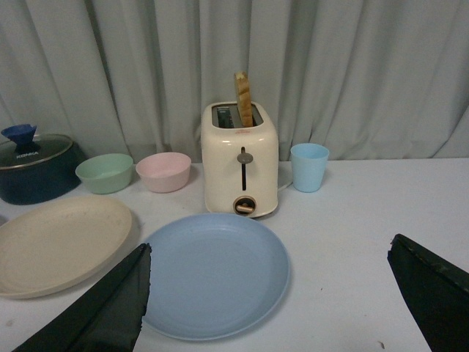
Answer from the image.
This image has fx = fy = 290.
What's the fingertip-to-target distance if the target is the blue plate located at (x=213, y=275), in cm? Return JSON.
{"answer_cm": 34.0}
